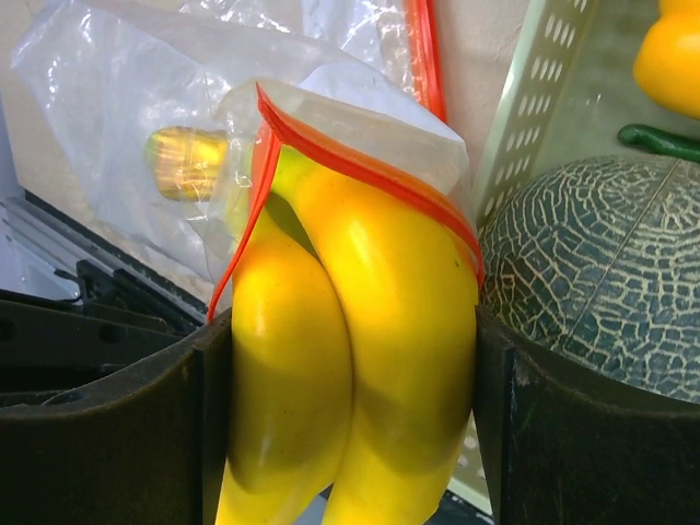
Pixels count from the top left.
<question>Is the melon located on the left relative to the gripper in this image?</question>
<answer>No.</answer>
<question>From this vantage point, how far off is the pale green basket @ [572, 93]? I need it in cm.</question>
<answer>Maybe 22.0 cm.</answer>
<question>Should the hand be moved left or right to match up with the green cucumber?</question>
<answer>Should be right.</answer>
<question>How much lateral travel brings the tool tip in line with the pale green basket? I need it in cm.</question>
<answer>Best guess: 11.3 cm to the right.</answer>
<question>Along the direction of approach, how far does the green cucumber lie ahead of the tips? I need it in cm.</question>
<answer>Approx. 9.5 cm.</answer>
